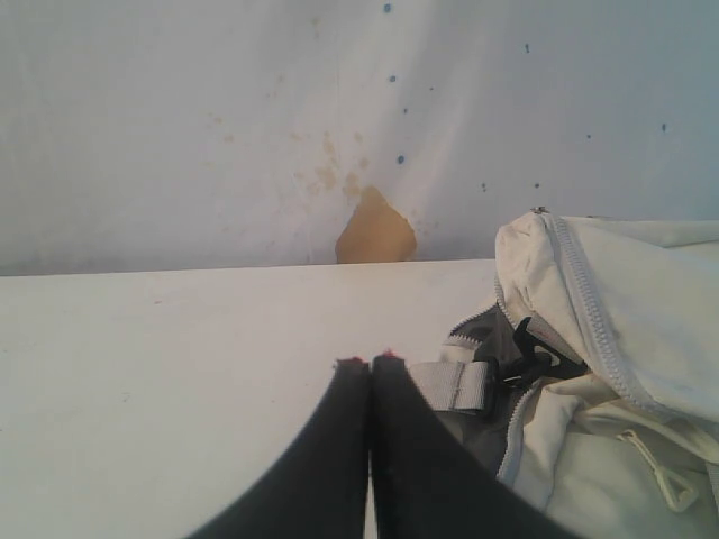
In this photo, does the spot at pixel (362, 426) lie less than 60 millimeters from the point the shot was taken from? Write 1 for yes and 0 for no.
0
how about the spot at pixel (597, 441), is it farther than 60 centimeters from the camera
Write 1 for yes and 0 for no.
0
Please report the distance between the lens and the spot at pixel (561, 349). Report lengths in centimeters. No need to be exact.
35
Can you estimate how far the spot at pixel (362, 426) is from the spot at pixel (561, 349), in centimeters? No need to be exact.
29
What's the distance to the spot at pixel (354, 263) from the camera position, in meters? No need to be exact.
0.79
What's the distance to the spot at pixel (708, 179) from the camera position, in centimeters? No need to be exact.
76
